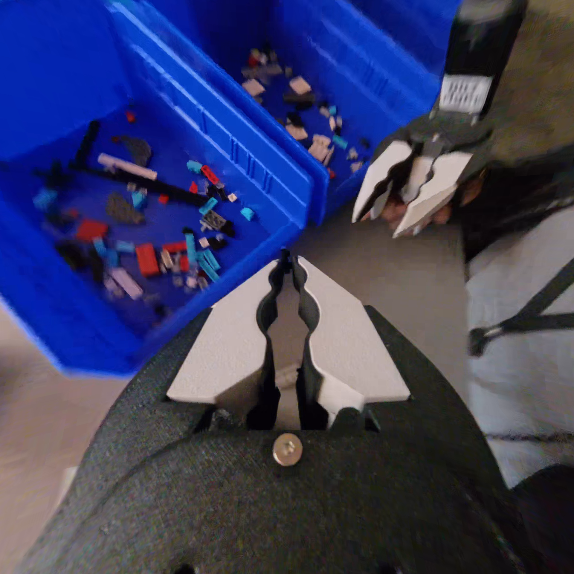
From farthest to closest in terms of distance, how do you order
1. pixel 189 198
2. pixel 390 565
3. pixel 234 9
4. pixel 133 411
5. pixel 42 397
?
pixel 234 9
pixel 189 198
pixel 42 397
pixel 133 411
pixel 390 565

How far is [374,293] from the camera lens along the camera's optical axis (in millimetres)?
303

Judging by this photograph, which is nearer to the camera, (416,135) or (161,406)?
(161,406)

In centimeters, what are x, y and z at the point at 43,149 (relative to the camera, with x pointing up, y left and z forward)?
(15.4, 27.2, 27.0)

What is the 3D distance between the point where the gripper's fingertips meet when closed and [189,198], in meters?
0.19

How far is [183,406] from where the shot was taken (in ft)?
0.20

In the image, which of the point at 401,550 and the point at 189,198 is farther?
the point at 189,198

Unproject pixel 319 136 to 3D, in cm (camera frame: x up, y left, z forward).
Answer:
(21.5, -4.6, 34.5)

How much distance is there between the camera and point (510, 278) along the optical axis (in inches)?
11.44

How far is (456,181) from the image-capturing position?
204 millimetres

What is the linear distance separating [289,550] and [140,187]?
1.084 ft

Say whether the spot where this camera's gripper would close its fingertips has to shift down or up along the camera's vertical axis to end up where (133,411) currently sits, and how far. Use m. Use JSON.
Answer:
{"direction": "down", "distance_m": 0.048}

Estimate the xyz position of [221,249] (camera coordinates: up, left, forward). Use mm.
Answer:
(43, 76, 278)

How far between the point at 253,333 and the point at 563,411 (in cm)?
29.3

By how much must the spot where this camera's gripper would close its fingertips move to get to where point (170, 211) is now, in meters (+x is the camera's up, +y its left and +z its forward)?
(0.071, 0.135, 0.126)

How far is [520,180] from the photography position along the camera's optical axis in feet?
1.01

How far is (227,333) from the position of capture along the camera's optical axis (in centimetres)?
8.4

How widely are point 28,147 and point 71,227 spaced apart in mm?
108

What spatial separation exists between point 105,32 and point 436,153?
0.36 meters

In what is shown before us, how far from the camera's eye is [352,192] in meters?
0.29

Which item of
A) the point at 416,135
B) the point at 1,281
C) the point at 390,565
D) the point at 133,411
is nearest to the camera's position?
the point at 390,565

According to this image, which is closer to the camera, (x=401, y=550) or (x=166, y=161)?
(x=401, y=550)

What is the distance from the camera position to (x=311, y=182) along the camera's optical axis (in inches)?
8.05

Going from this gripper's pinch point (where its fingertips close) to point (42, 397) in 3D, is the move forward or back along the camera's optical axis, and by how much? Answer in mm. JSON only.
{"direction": "forward", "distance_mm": 54}

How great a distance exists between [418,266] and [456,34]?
22.5 centimetres

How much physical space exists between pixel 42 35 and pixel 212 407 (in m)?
0.36

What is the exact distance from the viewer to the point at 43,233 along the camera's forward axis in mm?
244
